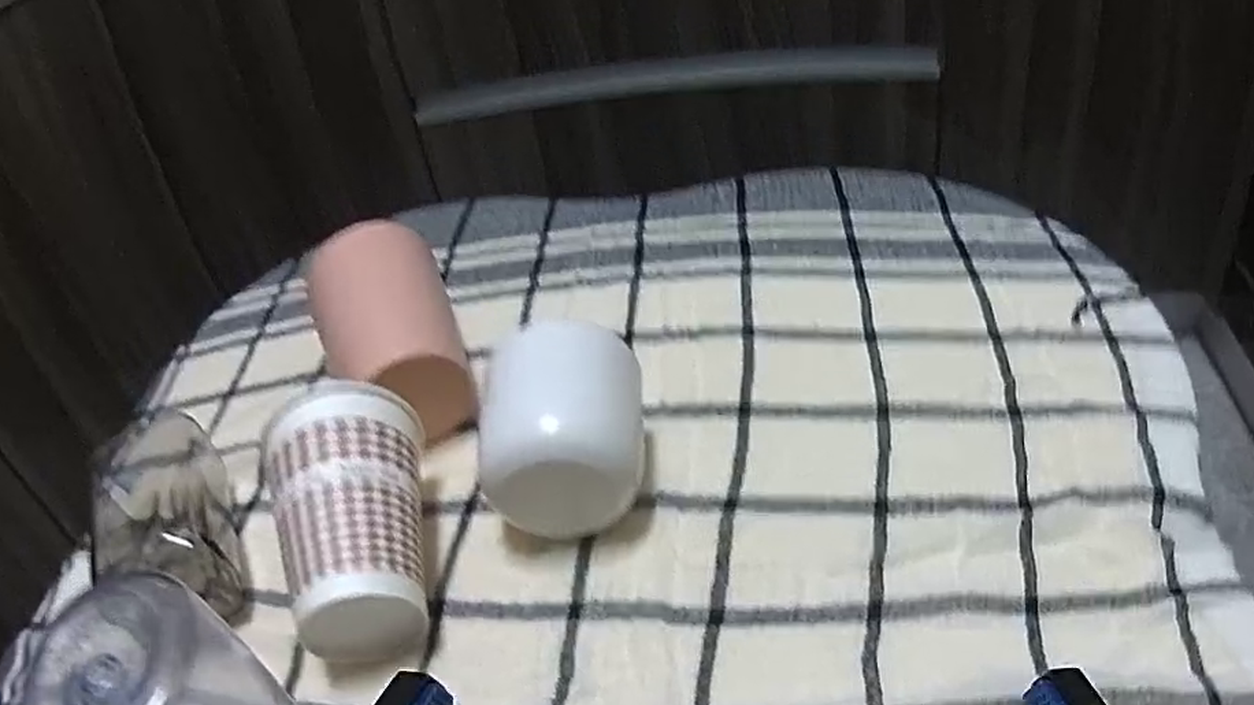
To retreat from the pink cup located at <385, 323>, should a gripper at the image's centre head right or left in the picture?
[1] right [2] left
[1]
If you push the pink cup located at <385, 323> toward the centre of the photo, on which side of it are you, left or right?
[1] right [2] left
[2]
